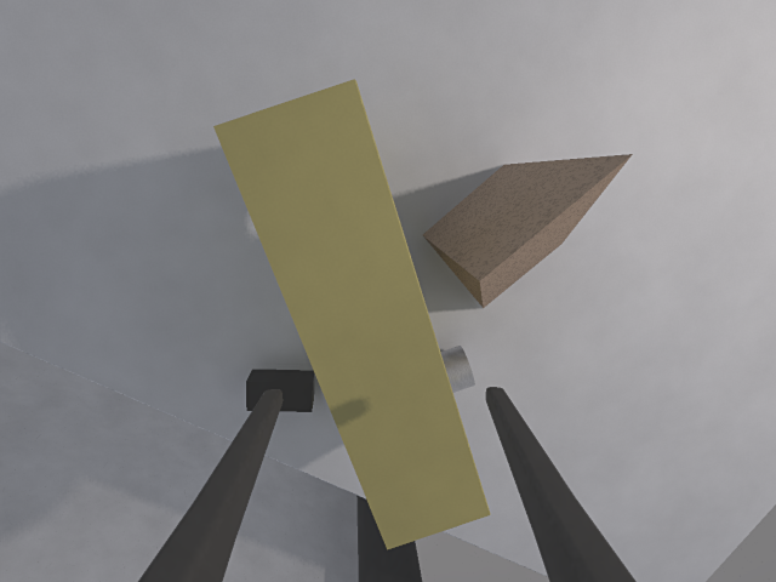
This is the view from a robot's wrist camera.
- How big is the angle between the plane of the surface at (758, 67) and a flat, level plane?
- 0°
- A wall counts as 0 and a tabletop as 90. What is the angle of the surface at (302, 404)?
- 90°
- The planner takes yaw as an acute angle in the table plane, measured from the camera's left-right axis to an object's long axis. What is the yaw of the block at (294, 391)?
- 4°
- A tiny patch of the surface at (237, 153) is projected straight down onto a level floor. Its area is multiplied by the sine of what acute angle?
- 90°
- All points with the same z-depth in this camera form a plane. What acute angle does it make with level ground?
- 16°
